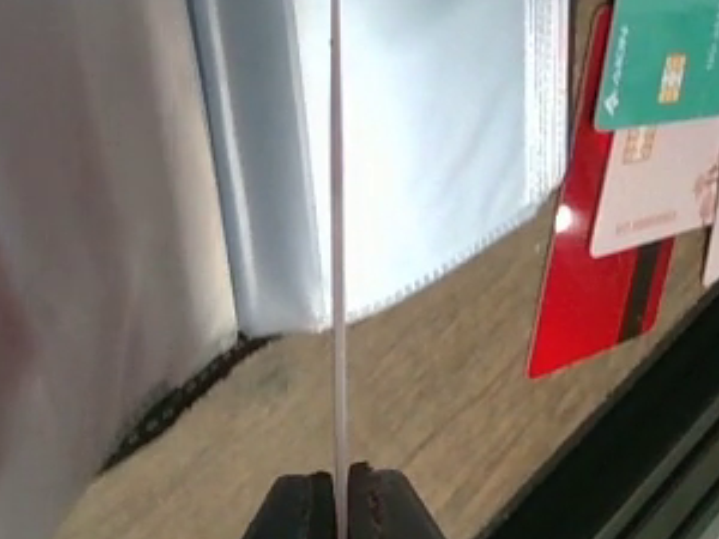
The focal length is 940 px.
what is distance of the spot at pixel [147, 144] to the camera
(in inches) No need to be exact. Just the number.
5
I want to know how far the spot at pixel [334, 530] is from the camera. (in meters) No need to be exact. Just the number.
0.08
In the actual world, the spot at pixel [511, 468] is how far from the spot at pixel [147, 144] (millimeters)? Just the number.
140
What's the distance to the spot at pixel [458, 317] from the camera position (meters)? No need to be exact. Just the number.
0.19
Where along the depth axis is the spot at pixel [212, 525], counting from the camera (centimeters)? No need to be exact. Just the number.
17
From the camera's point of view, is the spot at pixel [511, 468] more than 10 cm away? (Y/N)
Y.
